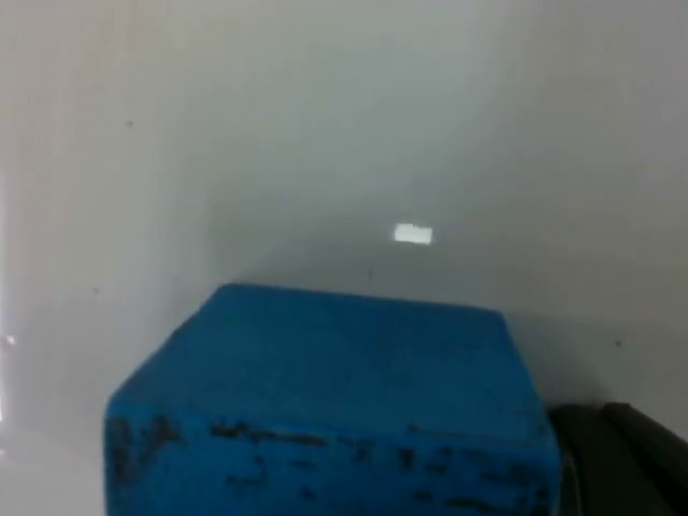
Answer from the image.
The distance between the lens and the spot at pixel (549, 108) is 11.0 centimeters.
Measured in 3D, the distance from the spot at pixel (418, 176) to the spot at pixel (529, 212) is 2.0 centimeters.
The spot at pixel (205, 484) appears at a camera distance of 8.1 centimeters.
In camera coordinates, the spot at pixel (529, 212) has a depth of 11.5 centimeters.
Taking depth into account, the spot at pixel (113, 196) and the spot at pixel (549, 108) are 7.9 centimeters apart.
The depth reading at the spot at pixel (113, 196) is 12.3 centimeters.
